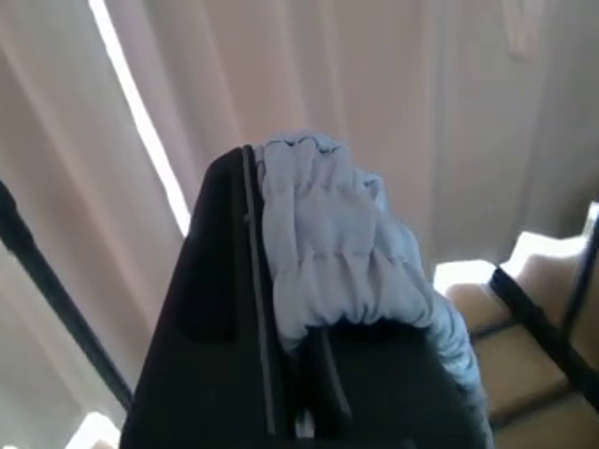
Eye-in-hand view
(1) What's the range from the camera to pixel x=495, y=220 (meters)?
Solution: 1.192 m.
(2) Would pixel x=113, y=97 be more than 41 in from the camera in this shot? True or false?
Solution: False.
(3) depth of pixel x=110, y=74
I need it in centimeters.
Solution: 62.5 cm.
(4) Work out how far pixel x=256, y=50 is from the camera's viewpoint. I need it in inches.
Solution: 27.7 in.
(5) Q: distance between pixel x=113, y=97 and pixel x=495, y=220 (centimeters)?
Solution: 81.8 cm.
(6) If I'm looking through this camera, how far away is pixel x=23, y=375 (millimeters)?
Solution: 962 mm.
